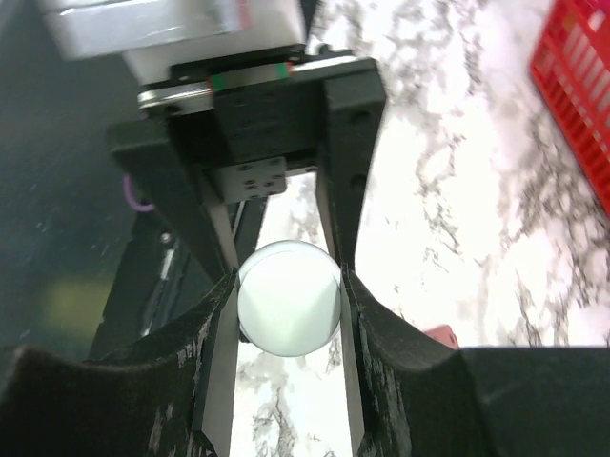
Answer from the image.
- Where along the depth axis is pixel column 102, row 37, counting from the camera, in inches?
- Approximately 3.0 inches.
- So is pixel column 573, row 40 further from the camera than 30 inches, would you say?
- No.
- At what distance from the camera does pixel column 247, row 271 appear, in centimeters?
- Approximately 13.8 centimeters.
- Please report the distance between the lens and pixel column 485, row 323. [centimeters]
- Approximately 38.5 centimeters.
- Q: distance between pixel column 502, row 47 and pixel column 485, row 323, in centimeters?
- Approximately 36.1 centimeters.
